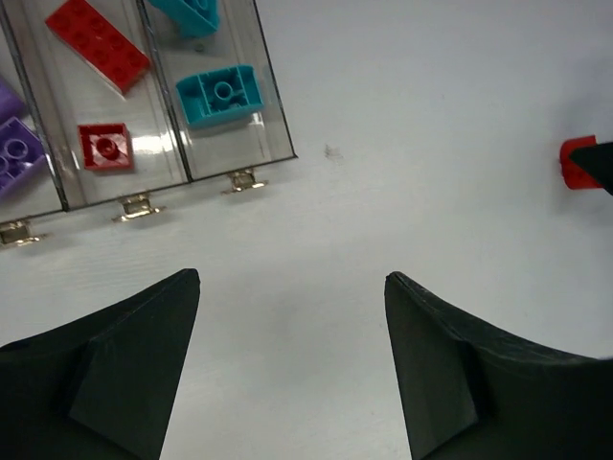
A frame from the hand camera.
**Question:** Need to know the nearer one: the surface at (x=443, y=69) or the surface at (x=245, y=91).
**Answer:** The surface at (x=245, y=91).

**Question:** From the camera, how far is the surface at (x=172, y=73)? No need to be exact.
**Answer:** 0.30 meters.

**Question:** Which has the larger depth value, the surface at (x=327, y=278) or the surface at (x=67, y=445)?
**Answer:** The surface at (x=327, y=278).

